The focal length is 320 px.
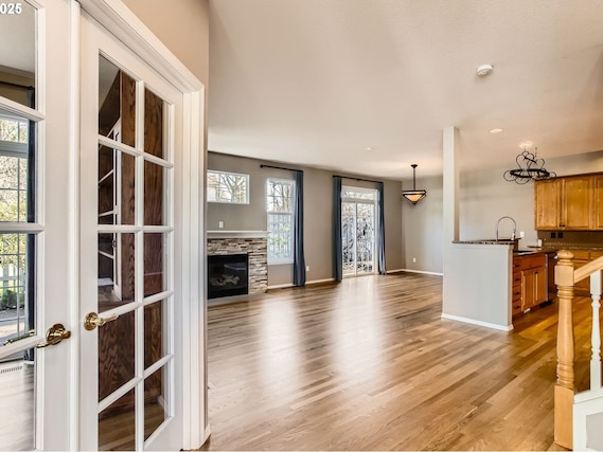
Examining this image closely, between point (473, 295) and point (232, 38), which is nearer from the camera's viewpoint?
point (232, 38)

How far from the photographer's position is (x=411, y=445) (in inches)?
73.7

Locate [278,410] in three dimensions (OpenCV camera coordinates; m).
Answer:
(-0.16, 1.28, 2.27)

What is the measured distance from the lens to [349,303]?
5.54 meters

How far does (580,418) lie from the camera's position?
5.87 feet

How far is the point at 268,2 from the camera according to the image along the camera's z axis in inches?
79.3

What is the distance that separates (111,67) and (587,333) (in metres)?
5.21

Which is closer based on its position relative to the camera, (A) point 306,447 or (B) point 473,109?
(A) point 306,447

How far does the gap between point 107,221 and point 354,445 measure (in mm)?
1778

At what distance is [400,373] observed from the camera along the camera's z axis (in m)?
2.82

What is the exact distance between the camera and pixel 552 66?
2686 millimetres

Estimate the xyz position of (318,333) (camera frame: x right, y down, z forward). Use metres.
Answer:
(0.21, 1.31, 3.93)

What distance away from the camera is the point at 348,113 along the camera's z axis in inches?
157

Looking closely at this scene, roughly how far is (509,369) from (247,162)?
214 inches

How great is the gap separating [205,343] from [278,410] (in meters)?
0.80

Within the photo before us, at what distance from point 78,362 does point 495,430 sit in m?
2.30

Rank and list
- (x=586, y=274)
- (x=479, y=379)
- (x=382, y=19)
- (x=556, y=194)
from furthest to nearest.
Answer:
1. (x=556, y=194)
2. (x=479, y=379)
3. (x=382, y=19)
4. (x=586, y=274)

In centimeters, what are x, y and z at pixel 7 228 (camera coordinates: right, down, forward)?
(-83, 1, 96)

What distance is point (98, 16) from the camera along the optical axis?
123 cm

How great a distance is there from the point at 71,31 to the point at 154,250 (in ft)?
3.04

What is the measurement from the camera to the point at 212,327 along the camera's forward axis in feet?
13.9

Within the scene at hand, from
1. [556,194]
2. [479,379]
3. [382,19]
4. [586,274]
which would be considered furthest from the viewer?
[556,194]

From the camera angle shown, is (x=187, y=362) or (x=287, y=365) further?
(x=287, y=365)
